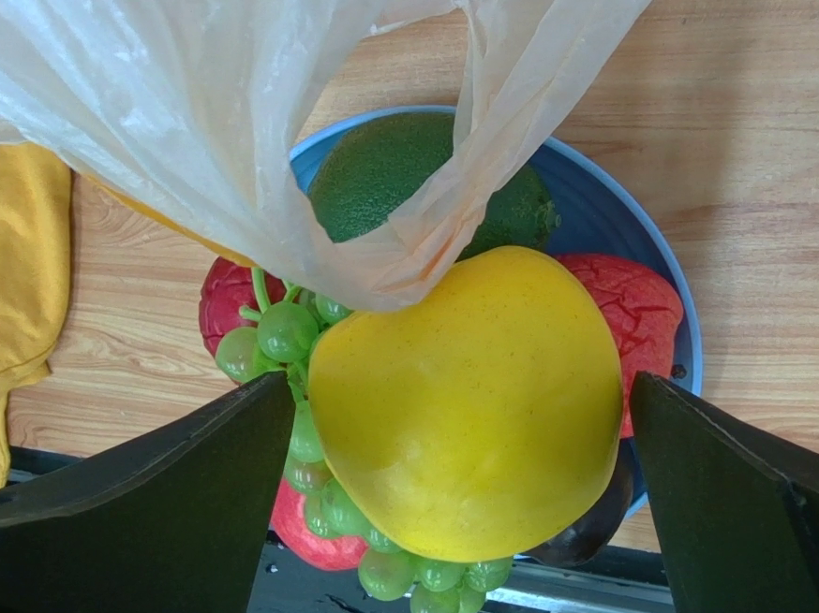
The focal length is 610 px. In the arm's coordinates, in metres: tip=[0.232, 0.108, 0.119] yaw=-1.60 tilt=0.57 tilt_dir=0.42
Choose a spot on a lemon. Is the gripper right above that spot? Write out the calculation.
Lemon: pixel (468, 401)
Where the gripper would land: (459, 383)
Error right in the picture ≈ 0.009 m
Error up in the picture ≈ 0.009 m, ignoring height (the point only appears below the landing spot because of the viewpoint)
Picture right, in the arm's axes = (cos(yaw), sin(yaw)) = (cos(-1.60), sin(-1.60)) = (-0.029, -1.000)
Picture up, in the arm's axes = (-sin(yaw), cos(yaw)) = (1.000, -0.029)
Move = error right * picture right + error up * picture up = 0.009 * (-0.029, -1.000) + 0.009 * (1.000, -0.029) = (0.009, -0.009) m
Target = tip + move = (0.232, 0.108) + (0.009, -0.009) = (0.241, 0.099) m
Distance to move = sqrt(0.009^2 + (-0.009)^2) = 0.013 m
Lined up (within 0.02 m)? 0.013 < 0.02, so yes
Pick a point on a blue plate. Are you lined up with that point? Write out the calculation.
Blue plate: pixel (637, 239)
Where the gripper would land: (459, 383)
Error right in the picture ≈ 0.039 m
Error up in the picture ≈ 0.019 m
Picture right, in the arm's axes = (cos(yaw), sin(yaw)) = (cos(-1.60), sin(-1.60)) = (-0.029, -1.000)
Picture up, in the arm's axes = (-sin(yaw), cos(yaw)) = (1.000, -0.029)
Move = error right * picture right + error up * picture up = 0.039 * (-0.029, -1.000) + 0.019 * (1.000, -0.029) = (0.018, -0.040) m
Target = tip + move = (0.232, 0.108) + (0.018, -0.040) = (0.250, 0.068) m
Distance to move = sqrt(0.018^2 + (-0.040)^2) = 0.044 m
Lined up (within 0.02 m)? 0.044 >= 0.02, so no
